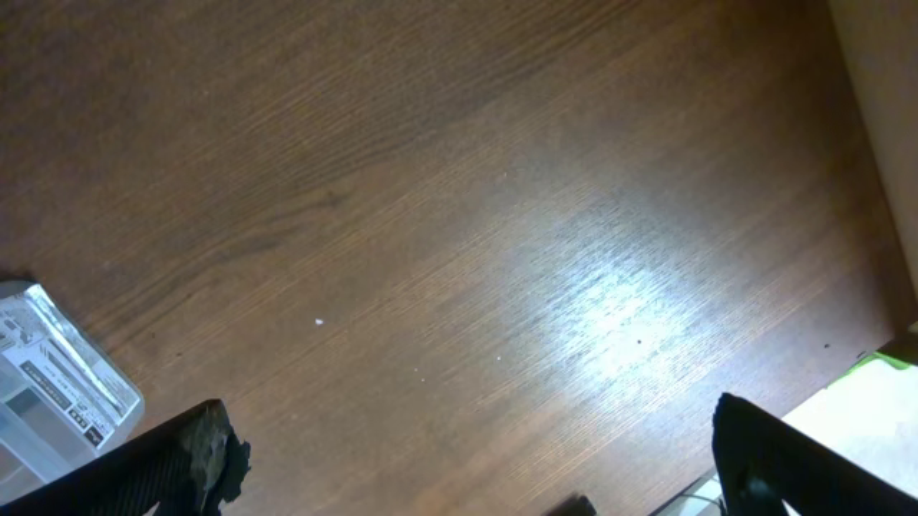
1. How far does the TCP still need to travel forward to reach the level of the container at (72, 402)? Give it in meters. Leave out the unit.
0.115
2. By how much, and which way, is the container at (72, 402) off to the side of the gripper? Give it in meters.
left by 0.202
